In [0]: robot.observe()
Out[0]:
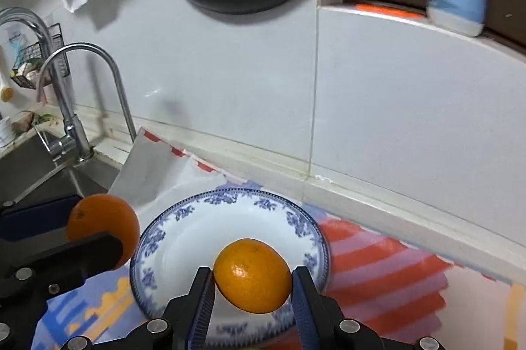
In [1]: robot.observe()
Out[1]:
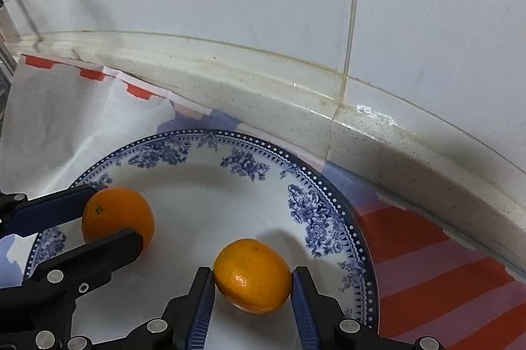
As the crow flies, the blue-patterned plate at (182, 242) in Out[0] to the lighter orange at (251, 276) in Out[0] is 230 millimeters.
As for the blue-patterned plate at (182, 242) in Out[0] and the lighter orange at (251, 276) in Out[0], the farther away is the blue-patterned plate.
